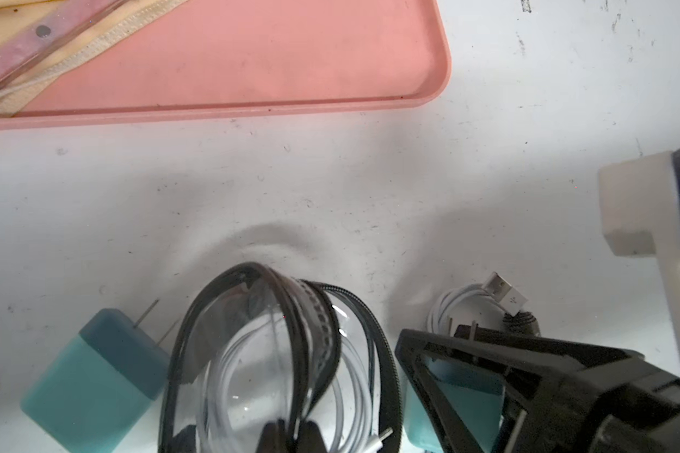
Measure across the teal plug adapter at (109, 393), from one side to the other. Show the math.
Actual size ≈ 3.9 cm
Edges: (61, 353), (139, 418)
Apparent size = √((139 − 61)² + (418 − 353)²) = 102 px
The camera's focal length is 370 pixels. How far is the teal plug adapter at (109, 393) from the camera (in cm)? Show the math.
Depth = focal length × actual size / apparent size = 370 × 3.9 / 102 = 14.1 cm
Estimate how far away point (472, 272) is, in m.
0.233
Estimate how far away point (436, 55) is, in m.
0.252
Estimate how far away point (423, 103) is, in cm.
24.1
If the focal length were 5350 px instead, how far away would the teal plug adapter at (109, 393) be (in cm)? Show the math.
Depth = focal length × actual size / apparent size = 5350 × 3.9 / 102 = 204.6 cm
